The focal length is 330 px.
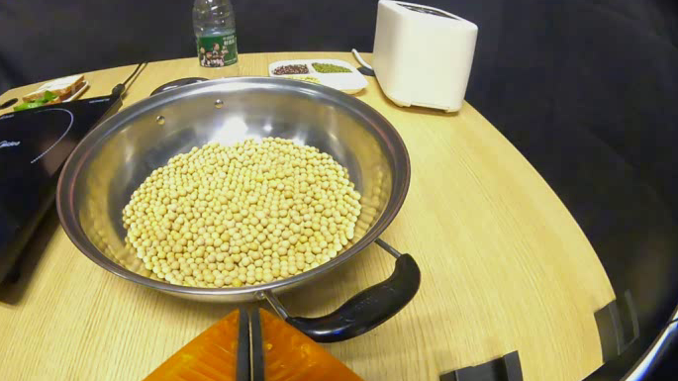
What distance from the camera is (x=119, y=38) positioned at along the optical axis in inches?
21.72

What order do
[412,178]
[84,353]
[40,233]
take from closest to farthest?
[84,353], [40,233], [412,178]

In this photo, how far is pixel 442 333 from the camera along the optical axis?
18.9cm

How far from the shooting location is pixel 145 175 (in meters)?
0.242

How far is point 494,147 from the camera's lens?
389 mm

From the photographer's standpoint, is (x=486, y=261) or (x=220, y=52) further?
(x=220, y=52)

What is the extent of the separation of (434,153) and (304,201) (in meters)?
0.190

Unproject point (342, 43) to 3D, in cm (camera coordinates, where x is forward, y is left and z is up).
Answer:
(71.0, -3.2, 40.8)

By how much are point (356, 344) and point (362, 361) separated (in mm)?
14

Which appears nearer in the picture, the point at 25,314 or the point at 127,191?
the point at 25,314

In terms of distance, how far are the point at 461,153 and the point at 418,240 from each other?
0.558 feet

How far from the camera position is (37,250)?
17.1 centimetres

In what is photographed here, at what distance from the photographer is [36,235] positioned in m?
0.181

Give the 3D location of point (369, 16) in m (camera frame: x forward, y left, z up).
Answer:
(0.670, -0.108, 0.472)

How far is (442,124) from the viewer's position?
42.2 cm

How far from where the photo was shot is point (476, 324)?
0.638ft

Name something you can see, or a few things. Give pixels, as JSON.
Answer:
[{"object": "pot", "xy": [107, 170]}, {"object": "handle", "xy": [357, 308]}]

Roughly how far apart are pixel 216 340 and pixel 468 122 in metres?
0.449
